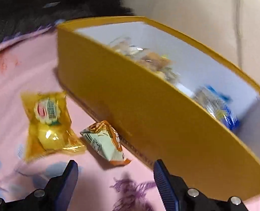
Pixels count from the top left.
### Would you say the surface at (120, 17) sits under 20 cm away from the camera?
No.

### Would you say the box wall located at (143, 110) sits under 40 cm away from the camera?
Yes.

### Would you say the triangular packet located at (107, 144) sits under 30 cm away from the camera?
Yes.

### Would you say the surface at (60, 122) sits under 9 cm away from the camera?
No.

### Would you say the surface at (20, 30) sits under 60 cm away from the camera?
Yes.

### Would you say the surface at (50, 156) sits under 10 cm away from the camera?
No.

